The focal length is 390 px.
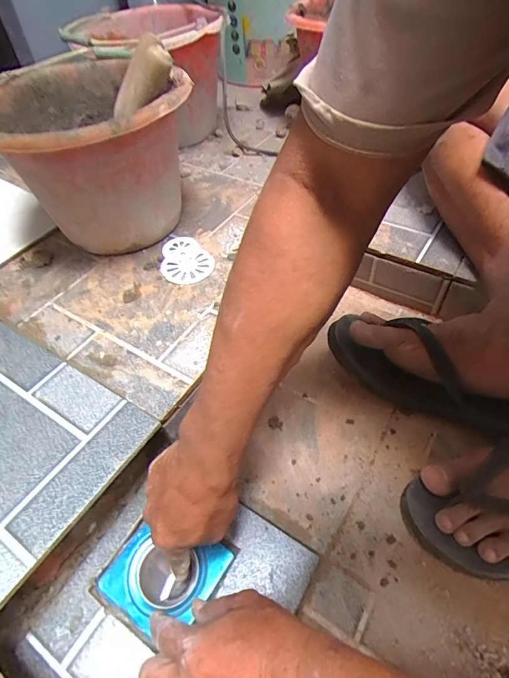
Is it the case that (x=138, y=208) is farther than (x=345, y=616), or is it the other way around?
(x=138, y=208)

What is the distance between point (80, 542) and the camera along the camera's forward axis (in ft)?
1.33

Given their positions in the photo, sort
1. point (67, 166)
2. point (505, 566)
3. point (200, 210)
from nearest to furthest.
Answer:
point (505, 566)
point (67, 166)
point (200, 210)

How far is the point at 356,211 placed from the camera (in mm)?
286

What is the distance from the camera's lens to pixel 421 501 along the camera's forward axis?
1.299 feet

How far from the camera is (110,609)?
14.73 inches

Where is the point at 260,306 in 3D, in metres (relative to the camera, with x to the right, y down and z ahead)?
(0.005, -0.026, 0.302)

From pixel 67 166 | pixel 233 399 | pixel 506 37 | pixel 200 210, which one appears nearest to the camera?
pixel 506 37

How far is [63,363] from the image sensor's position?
1.529 ft

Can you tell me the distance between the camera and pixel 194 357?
458 mm

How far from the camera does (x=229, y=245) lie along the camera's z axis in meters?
0.59

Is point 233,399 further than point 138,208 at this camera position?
No

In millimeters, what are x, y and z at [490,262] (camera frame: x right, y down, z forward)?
(296, -96, 485)

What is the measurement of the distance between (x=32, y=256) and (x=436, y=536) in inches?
25.44

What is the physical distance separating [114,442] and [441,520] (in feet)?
1.10

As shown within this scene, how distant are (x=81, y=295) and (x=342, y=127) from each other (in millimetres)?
430

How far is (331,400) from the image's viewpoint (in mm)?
504

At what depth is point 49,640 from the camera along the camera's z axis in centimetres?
35.9

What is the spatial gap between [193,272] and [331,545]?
0.38m

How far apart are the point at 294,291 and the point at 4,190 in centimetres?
70.8

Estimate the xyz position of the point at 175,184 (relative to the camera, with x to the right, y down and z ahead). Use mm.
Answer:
(-118, -231, 579)

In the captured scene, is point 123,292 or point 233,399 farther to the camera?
point 123,292

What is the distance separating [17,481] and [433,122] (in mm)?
452
